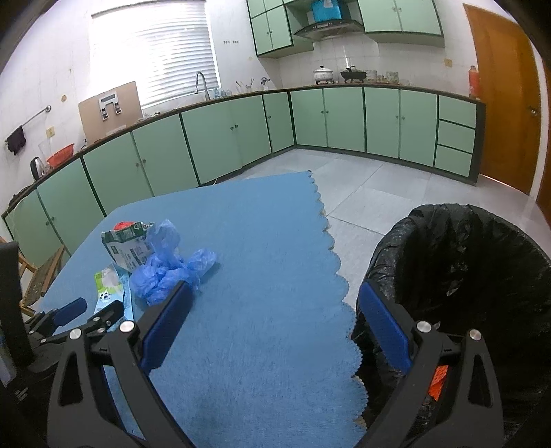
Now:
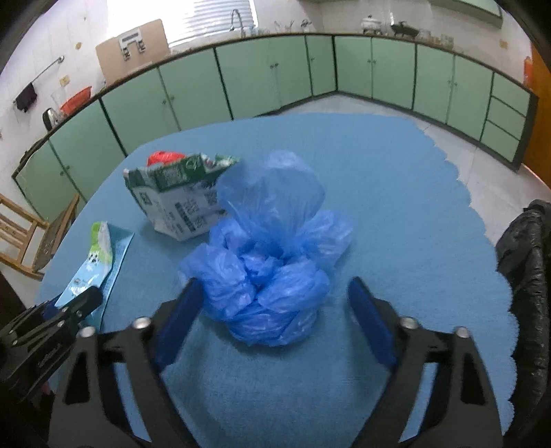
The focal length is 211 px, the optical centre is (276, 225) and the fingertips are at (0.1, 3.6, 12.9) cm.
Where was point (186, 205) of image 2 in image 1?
[136, 250]
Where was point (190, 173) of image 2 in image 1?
[136, 232]
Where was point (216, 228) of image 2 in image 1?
[149, 258]
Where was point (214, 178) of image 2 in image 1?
[147, 234]
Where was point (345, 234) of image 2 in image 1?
[210, 260]
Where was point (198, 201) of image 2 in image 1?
[142, 247]
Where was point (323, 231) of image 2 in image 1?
[196, 258]
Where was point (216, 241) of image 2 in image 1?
[147, 263]
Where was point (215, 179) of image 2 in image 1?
[148, 234]
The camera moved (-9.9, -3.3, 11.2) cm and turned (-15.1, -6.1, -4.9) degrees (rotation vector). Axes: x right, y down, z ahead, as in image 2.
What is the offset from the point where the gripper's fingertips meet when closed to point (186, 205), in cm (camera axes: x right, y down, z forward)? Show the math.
In image 1: (136, 250)
Lens distortion: too large to triangulate
Estimated depth ≈ 14.7 cm
Right of the camera ≈ -6.8 cm
Down from the camera ≈ -1.4 cm
Offset = (right, down, depth) − fingertips = (-6.8, -1.4, 14.7) − (0.1, 3.6, 12.9) = (-6.9, -5.0, 1.8) cm
Would the fingertips close on that exact spot? no
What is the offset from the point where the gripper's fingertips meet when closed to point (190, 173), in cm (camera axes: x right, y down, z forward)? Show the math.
In image 1: (136, 232)
Lens distortion: too large to triangulate
Estimated depth ≈ 13.0 cm
Right of the camera ≈ -5.8 cm
Down from the camera ≈ -3.4 cm
Offset = (right, down, depth) − fingertips = (-5.8, -3.4, 13.0) − (0.1, 3.6, 12.9) = (-5.9, -7.0, 0.1) cm
Would the fingertips close on that exact spot? no
